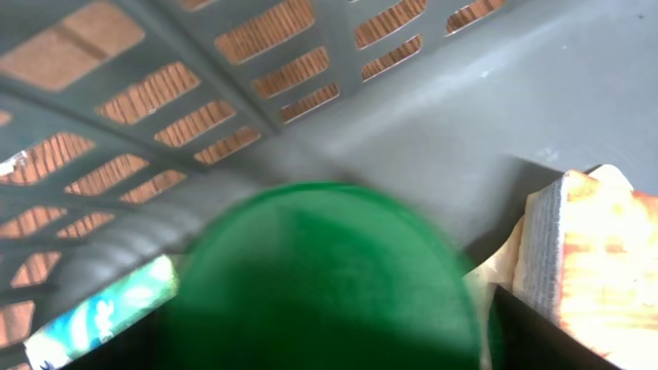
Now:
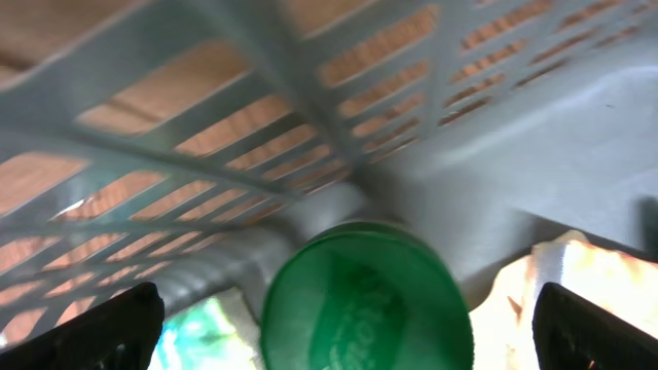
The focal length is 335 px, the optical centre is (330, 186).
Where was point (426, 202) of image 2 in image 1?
[429, 136]
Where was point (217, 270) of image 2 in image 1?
[173, 231]
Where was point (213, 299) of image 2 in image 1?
[163, 259]
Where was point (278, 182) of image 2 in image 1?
[242, 72]
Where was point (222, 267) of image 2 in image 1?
[179, 227]
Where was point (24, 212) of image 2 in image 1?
out of view
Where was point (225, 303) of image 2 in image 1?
[180, 265]
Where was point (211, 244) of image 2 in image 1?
[163, 192]
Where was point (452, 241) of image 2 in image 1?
[463, 181]
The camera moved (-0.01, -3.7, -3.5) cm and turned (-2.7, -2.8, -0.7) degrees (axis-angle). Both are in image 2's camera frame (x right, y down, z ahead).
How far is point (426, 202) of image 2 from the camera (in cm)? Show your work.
Same point in image 1: (429, 136)
Lens distortion: small
With the camera's turn undone = (429, 136) rotated by (2.7, 2.8, 0.7) degrees = (449, 120)
Parallax in y = 120 − 202 = -82 px
Pixels from centre = 120 − 186 = -66 px
Depth = (focal length × move down − pixels from centre × move ahead) ÷ parallax = (335 × (-3.7) − (-66) × (-3.5)) ÷ (-82) = (-1239.5 − 231) ÷ (-82) = -1470.5 ÷ (-82) = 17.9 cm
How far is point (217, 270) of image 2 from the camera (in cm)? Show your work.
Same point in image 1: (173, 231)
Lens distortion: small
With the camera's turn undone = (173, 231) rotated by (2.7, 2.8, 0.7) degrees = (193, 212)
Parallax in y = 212 − 270 = -58 px
Pixels from centre = 212 − 186 = 26 px
Depth = (focal length × move down − pixels from centre × move ahead) ÷ parallax = (335 × (-3.7) − 26 × (-3.5)) ÷ (-58) = (-1239.5 − (-91)) ÷ (-58) = -1148.5 ÷ (-58) = 19.8 cm
